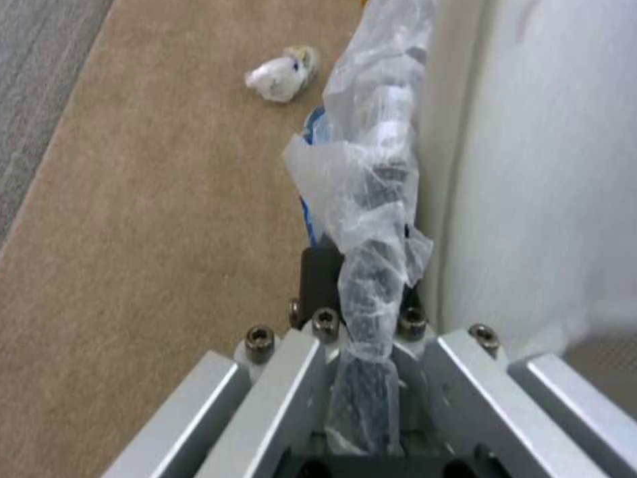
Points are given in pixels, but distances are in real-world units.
Input: I'd like to know the distance between pixel (x=202, y=279) and pixel (x=160, y=308). Roughly is fine.
Output: 0.06 metres.
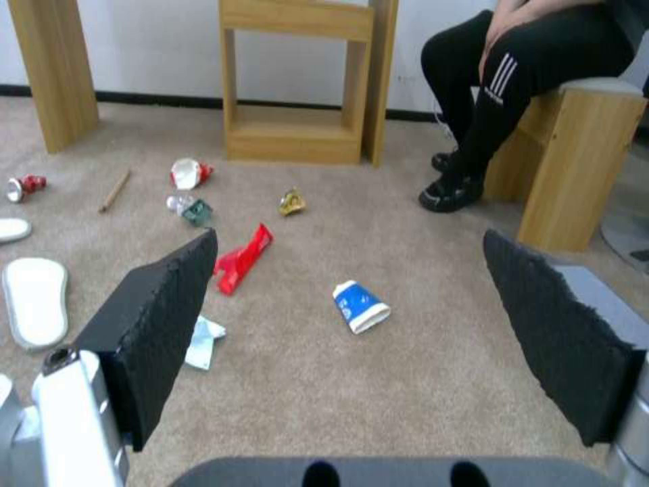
Input: I'd like to know the distance between pixel (x=303, y=226) and pixel (x=38, y=208).
A: 0.40 metres
B: 1.65 metres
C: 0.81 metres
D: 3.36 metres
Output: C
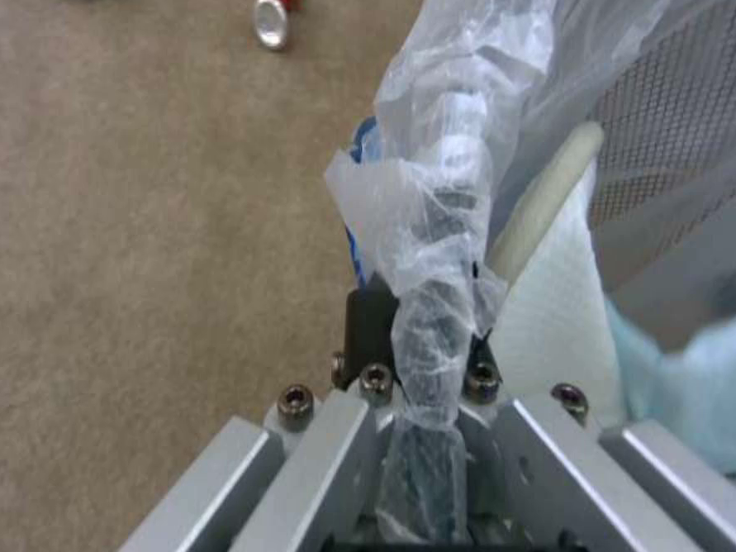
Input: I'd like to know the distance between pixel (x=239, y=255) and pixel (x=153, y=18).
A: 0.33 metres
B: 0.21 metres
Output: A
